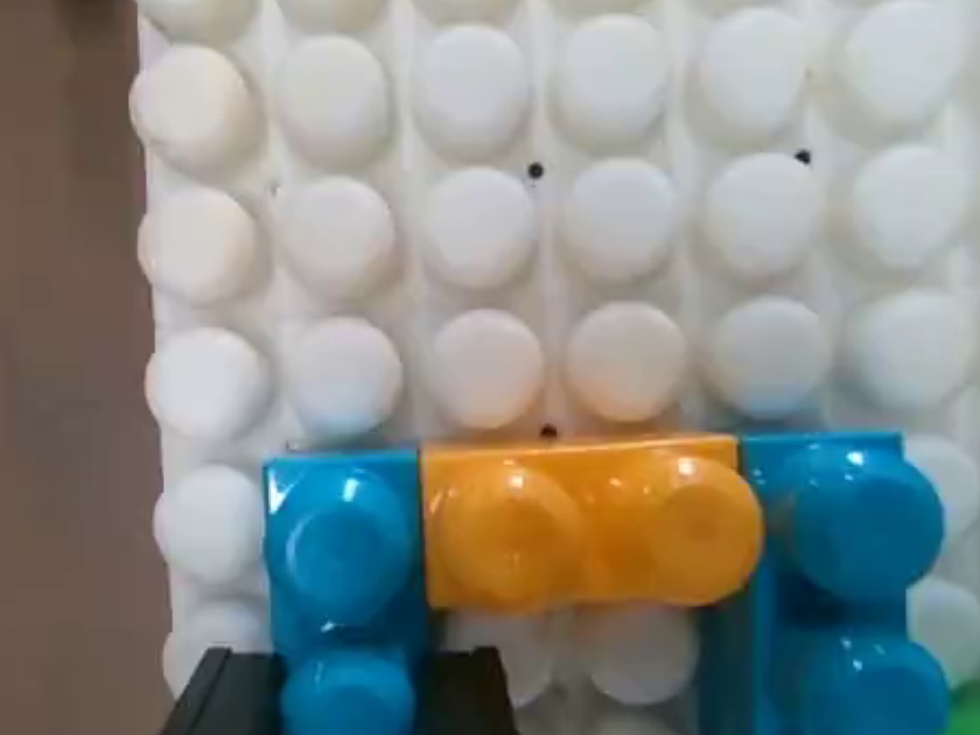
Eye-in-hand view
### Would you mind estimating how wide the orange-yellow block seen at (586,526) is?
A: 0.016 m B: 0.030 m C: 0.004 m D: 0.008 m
B

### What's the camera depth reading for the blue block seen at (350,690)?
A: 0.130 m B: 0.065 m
A

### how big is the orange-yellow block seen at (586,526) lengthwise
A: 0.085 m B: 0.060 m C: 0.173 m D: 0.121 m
B

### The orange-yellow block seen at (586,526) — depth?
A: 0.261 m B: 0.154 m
B

